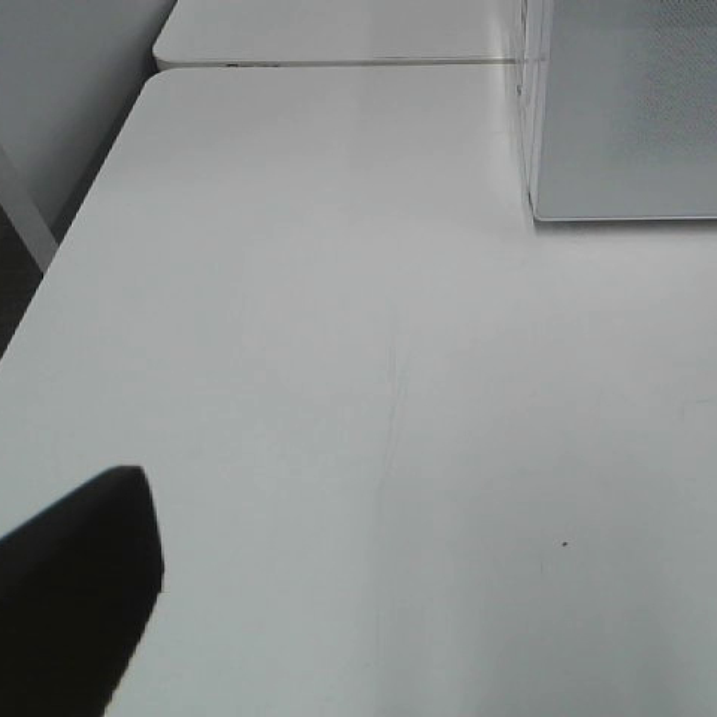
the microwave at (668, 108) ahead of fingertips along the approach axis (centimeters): 37.7
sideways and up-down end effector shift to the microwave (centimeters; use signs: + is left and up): -13.9, 3.5
